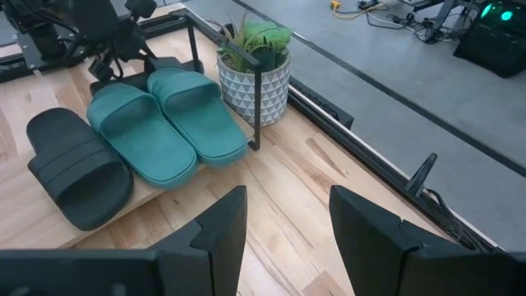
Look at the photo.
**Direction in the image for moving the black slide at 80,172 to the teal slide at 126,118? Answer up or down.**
up

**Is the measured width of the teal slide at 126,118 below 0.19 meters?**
yes

